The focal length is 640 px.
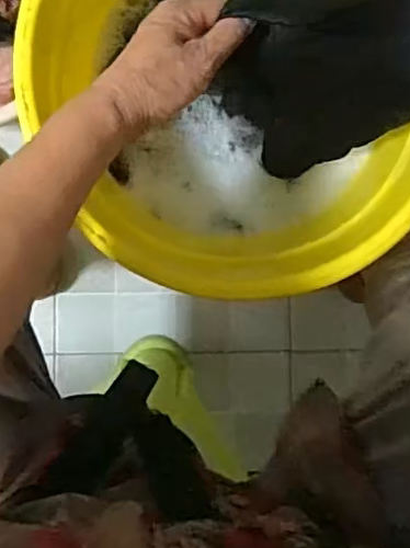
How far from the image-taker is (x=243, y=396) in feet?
2.762

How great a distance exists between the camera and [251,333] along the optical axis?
843 millimetres

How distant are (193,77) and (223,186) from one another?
0.817 feet

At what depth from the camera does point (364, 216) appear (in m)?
0.542

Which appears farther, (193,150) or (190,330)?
(190,330)

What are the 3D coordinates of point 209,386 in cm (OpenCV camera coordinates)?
(0.6, 13.3, 84.3)

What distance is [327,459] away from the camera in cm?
46.1

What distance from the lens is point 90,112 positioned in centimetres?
36.8

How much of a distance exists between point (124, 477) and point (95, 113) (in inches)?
8.83

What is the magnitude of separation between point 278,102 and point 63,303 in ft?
1.396

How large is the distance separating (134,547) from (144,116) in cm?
22.7

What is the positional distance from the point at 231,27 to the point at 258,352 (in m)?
0.516

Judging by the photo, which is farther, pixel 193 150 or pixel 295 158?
pixel 193 150

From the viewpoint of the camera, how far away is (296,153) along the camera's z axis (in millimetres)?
562

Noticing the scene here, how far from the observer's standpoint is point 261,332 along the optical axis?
0.841 metres

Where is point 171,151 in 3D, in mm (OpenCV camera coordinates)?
(-34, -123, 633)

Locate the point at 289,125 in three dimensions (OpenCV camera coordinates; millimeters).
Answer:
(74, -129, 542)

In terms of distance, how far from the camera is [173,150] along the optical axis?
2.076 ft

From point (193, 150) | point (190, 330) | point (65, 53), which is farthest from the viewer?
point (190, 330)

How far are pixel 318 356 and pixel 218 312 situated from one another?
0.439ft

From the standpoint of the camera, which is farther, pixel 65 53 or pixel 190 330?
pixel 190 330

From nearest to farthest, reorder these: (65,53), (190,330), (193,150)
(65,53) → (193,150) → (190,330)

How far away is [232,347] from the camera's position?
33.23 inches
